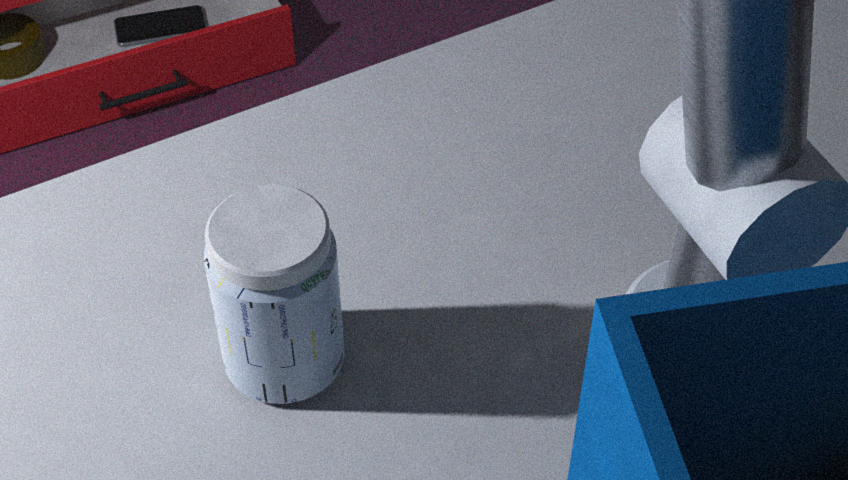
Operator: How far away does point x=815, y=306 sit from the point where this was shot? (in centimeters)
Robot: 54 cm
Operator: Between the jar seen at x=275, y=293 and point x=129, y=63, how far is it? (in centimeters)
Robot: 136 cm
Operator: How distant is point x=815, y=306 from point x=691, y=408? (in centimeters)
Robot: 8 cm
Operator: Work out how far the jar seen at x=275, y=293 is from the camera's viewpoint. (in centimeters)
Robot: 69 cm
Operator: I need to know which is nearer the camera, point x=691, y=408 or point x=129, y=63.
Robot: point x=691, y=408
